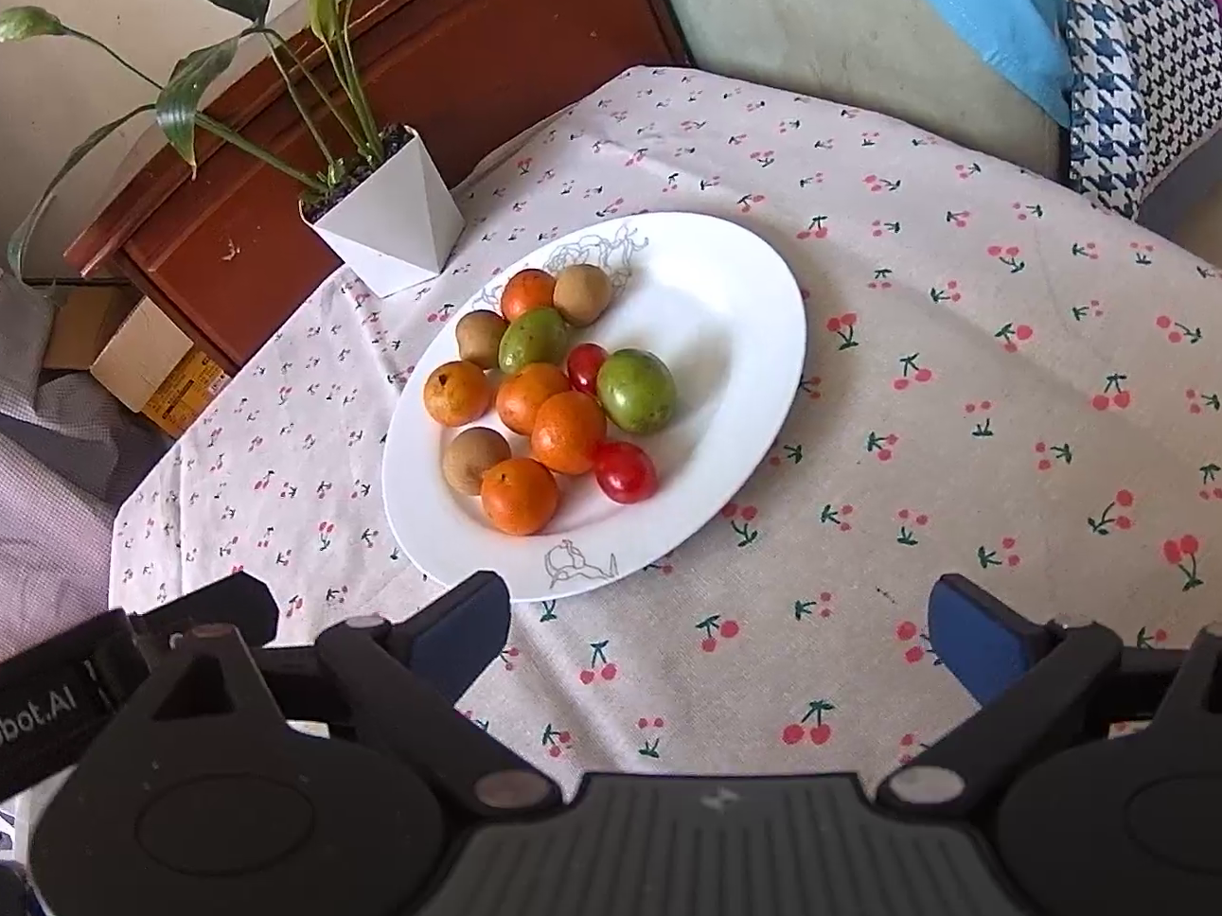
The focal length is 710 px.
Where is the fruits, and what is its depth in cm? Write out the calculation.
Location: (544, 387)
Opposite edges: (503, 420), (559, 369)
Apparent span = √((559 − 503)² + (420 − 369)²) = 76 px
Physical span ≈ 3.1 cm
Distance from the camera = focal length × physical span ÷ apparent span = 710 × 3.1 ÷ 76 = 29.0 cm
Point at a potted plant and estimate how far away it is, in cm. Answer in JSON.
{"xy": [388, 216], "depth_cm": 38.2}
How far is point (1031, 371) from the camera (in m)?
0.237
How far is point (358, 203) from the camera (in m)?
0.365
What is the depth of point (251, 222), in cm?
40.2
